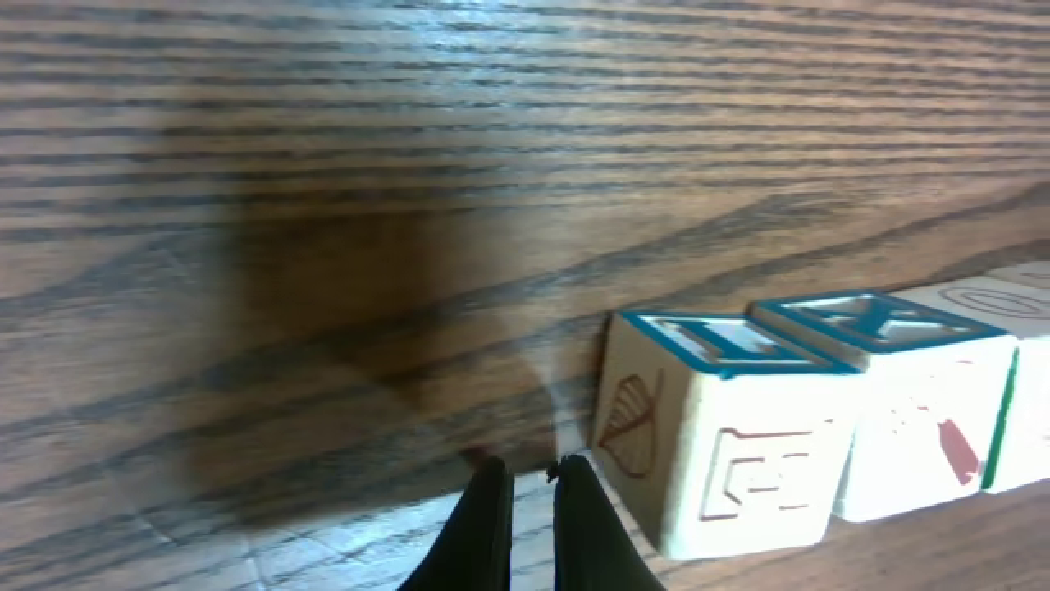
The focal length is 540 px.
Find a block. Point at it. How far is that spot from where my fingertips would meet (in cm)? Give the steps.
Where the fingertips would meet: at (521, 485), depth: about 9.5 cm
Block: at (727, 411), depth: about 7.2 cm
Forward = object depth - fingertip depth = 7.2 - 9.5 = -2.3 cm
Right of the fingertips: about 2.8 cm
Down from the fingertips: about -1.8 cm
Distance = sqrt(forward^2 + right^2 + down^2) = sqrt((-2.3)^2 + 2.8^2 + (-1.8)^2) = 4.0 cm
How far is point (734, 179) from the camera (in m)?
0.097
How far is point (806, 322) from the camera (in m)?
0.093
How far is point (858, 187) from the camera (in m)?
0.105
